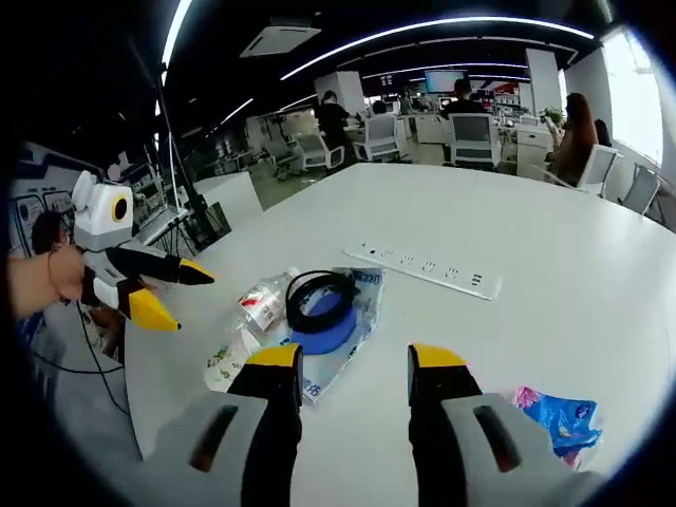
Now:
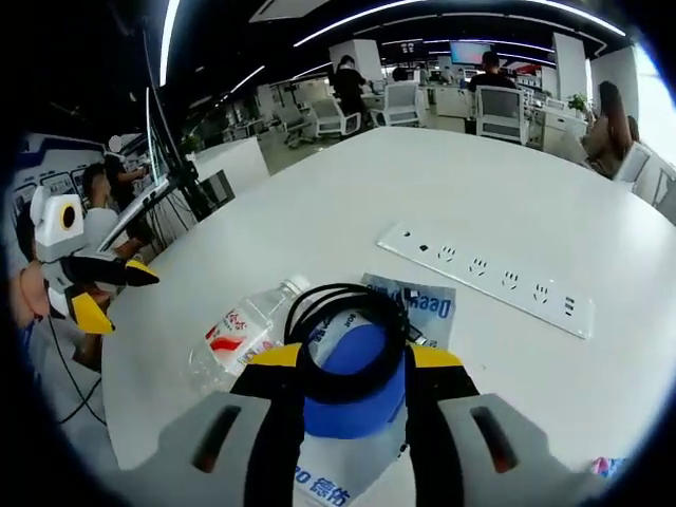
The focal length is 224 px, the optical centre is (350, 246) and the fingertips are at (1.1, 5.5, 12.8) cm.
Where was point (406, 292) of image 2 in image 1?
[355, 273]
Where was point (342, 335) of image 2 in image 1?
[319, 299]
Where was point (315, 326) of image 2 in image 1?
[303, 296]
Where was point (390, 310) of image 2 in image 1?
[347, 284]
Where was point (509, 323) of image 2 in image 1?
[425, 290]
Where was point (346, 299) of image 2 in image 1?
[321, 279]
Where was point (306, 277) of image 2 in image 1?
[297, 268]
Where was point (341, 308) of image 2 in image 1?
[319, 286]
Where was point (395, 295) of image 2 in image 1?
[348, 275]
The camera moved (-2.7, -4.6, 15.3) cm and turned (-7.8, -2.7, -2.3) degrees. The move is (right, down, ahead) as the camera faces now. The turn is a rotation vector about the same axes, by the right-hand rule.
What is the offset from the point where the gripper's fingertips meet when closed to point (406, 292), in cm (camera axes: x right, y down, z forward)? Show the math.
Match in image 1: (355, 273)
Lens distortion: small
Corrected for the turn = (355, 273) rotated by (7.8, 2.7, 2.3) degrees = (365, 243)
Disparity in y = 243 − 292 = -49 px
Pixels from centre = 243 − 246 = -3 px
Depth = (focal length × move down − pixels from centre × move ahead) / disparity = (224 × (-4.6) − (-3) × 15.3) / (-49) = (-1030.4 − (-45.9)) / (-49) = -984.5 / (-49) = 20.1 cm
Right of the camera ≈ 5.2 cm
Down from the camera ≈ 4.2 cm
From the fingertips = (right, down, depth) − fingertips = (5.2, 4.2, 20.1) − (1.1, 5.5, 12.8) = (4.1, -1.3, 7.3) cm
Is that point where the fingertips would close? no
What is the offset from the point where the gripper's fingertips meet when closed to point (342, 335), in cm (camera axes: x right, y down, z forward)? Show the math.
Match in image 1: (319, 299)
Lens distortion: small
Corrected for the turn = (319, 299) rotated by (7.8, 2.7, 2.3) degrees = (329, 266)
Disparity in y = 266 − 335 = -69 px
Pixels from centre = 266 − 246 = 20 px
Depth = (focal length × move down − pixels from centre × move ahead) / disparity = (224 × (-4.6) − 20 × 15.3) / (-69) = (-1030.4 − 306) / (-69) = -1336.4 / (-69) = 19.4 cm
Right of the camera ≈ -0.7 cm
Down from the camera ≈ 8.2 cm
From the fingertips = (right, down, depth) − fingertips = (-0.7, 8.2, 19.4) − (1.1, 5.5, 12.8) = (-1.8, 2.7, 6.6) cm
Is that point where the fingertips would close? no
